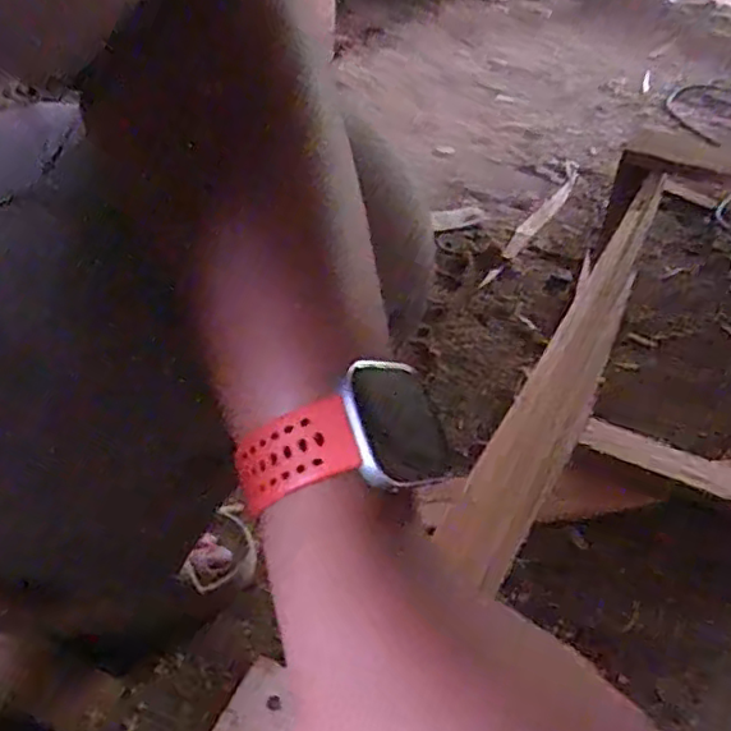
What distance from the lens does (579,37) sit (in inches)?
59.79

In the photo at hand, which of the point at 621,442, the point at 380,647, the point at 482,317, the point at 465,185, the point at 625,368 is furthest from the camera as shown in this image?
the point at 465,185

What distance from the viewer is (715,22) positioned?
1683mm

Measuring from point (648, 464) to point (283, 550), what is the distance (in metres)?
0.578

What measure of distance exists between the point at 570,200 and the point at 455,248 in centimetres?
21.0

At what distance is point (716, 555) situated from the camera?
0.667 m

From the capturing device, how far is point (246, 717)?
0.223 m

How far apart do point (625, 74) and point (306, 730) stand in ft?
4.954

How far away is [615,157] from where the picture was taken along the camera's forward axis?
1244mm

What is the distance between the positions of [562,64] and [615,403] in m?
0.945

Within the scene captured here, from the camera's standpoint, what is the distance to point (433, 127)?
1344 mm

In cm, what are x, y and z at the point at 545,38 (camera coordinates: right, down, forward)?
(37.4, -67.9, 151.6)

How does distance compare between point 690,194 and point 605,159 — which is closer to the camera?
point 690,194

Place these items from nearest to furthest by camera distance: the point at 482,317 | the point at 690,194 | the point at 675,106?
the point at 482,317 < the point at 690,194 < the point at 675,106

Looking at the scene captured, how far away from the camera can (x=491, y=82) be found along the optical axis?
4.539 ft

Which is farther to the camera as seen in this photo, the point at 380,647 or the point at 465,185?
the point at 465,185

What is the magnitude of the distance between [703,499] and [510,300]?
354 mm

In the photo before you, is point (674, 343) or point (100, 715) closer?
point (100, 715)

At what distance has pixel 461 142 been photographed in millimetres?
1287

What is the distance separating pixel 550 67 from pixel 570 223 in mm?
600

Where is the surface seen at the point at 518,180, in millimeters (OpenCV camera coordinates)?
(251, -304, 1197)

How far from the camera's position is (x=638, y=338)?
0.887 meters

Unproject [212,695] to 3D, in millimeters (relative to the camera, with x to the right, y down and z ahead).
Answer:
(-118, 256, 564)
